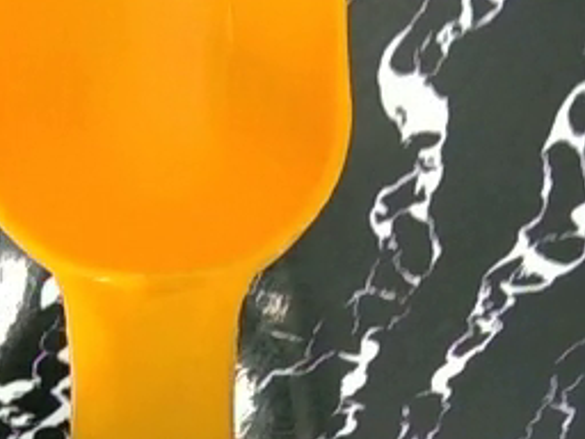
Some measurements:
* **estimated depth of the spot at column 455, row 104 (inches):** 10.5
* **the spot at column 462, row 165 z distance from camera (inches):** 11.0
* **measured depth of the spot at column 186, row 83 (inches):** 5.0
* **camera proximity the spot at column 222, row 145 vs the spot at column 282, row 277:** spot at column 222, row 145
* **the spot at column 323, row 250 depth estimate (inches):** 11.6
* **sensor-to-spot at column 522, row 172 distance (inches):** 11.2
